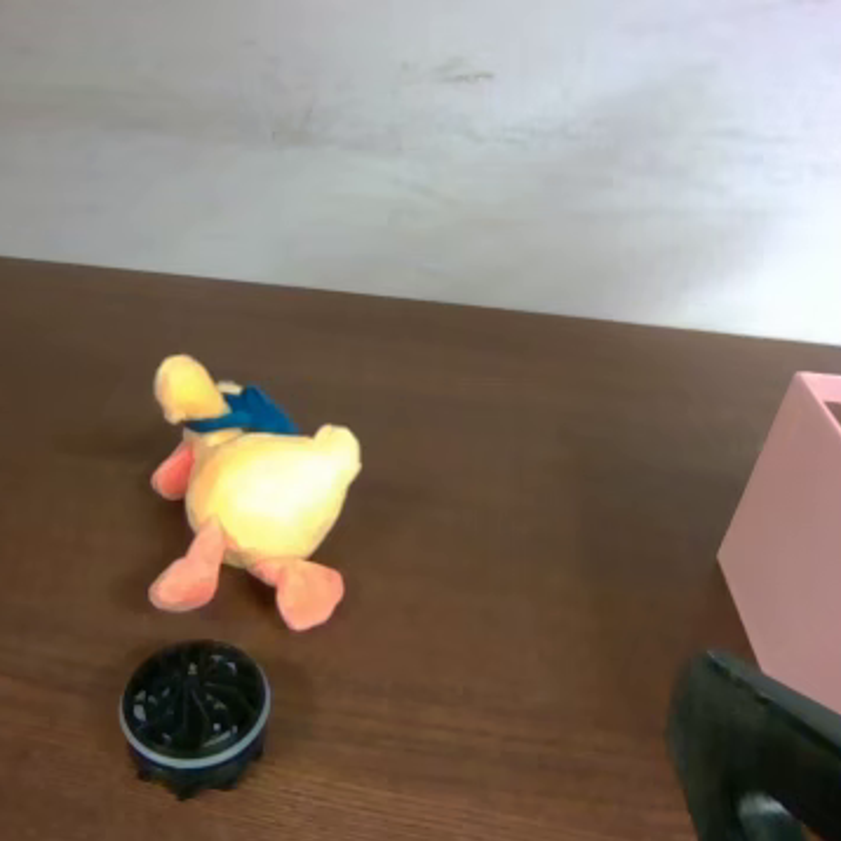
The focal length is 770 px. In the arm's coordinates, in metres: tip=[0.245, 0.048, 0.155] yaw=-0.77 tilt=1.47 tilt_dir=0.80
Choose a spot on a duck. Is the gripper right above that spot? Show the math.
Duck: pixel (257, 478)
Spot straight below the gripper: below the picture
Gap right in the picture ≈ -0.020 m
Gap up in the picture ≈ 0.199 m
Picture right, in the arm's axes = (cos(yaw), sin(yaw)) = (cos(-0.77), sin(-0.77)) = (0.718, -0.696)
Picture up, in the arm's axes = (-sin(yaw), cos(yaw)) = (0.696, 0.718)
Move = gap right × picture right + gap up × picture up = -0.020 × (0.718, -0.696) + 0.199 × (0.696, 0.718) = (0.124, 0.157) m
Goal = tip + move = (0.245, 0.048) + (0.124, 0.157) = (0.369, 0.205) m
Length of the move = √(0.124² + 0.157²) = 0.200 m
Lined up (within 0.02 m)? 0.200 ≥ 0.02, so no
